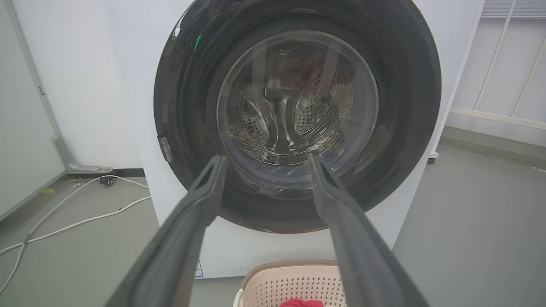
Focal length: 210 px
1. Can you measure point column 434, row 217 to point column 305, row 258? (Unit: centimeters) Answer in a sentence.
A string stretched from point column 434, row 217 to point column 305, row 258 would measure 63.8 cm.
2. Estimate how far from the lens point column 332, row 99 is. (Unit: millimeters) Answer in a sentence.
Point column 332, row 99 lies at roughly 431 mm from the camera.
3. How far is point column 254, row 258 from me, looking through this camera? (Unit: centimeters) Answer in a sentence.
The camera is separated from point column 254, row 258 by 55.4 cm.
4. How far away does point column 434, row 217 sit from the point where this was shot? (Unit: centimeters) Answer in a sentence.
Looking through the camera, point column 434, row 217 is about 83.9 cm away.
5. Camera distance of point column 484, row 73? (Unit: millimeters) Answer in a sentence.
From where the picture was taken, point column 484, row 73 is about 1308 mm away.
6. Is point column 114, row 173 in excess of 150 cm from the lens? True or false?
False
